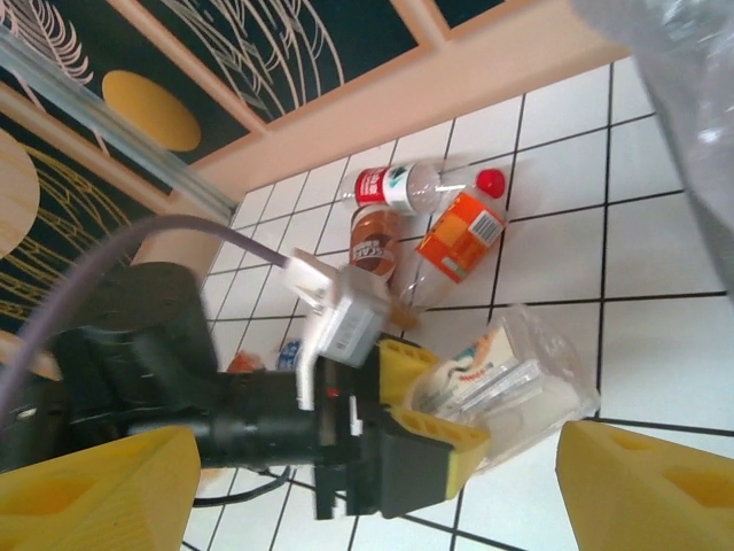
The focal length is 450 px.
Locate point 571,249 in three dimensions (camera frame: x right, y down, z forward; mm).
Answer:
(190, -28, 418)

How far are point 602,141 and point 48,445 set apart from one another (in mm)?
509

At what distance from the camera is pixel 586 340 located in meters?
0.368

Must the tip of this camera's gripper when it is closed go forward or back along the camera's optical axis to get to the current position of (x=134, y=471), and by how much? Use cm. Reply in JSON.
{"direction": "back", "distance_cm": 2.2}

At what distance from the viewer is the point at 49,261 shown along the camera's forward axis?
75.2cm

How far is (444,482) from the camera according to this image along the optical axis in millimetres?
236

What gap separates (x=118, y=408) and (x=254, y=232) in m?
0.642

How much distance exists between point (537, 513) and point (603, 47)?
482mm

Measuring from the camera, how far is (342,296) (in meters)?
0.219

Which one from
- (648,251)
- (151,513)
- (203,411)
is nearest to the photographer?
(151,513)

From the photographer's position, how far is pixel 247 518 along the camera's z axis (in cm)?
49.9

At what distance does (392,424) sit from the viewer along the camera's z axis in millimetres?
231

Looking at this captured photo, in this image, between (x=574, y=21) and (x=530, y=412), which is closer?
(x=530, y=412)

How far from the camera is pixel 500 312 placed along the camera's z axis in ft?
1.416

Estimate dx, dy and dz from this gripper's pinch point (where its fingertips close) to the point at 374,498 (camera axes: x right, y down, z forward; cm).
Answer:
(0.2, 8.2, 14.8)

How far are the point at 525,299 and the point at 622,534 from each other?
14.50 inches

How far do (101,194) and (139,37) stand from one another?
0.301 metres

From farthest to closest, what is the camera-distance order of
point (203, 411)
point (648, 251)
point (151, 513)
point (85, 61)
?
point (85, 61) > point (648, 251) > point (203, 411) > point (151, 513)

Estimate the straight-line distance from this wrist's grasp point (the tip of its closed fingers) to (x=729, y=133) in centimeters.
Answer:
11.6

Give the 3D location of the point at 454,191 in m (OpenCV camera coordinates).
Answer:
(0.105, -0.106, 0.541)

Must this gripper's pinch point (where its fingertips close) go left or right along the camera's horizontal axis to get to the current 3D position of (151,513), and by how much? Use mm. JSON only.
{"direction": "left", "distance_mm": 38}

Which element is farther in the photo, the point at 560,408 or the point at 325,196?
the point at 325,196

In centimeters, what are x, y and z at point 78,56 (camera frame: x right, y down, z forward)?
(-46.5, -36.1, 72.4)

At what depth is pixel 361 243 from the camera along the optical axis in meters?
0.521

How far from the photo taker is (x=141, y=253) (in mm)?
864

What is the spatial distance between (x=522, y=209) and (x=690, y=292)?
182mm
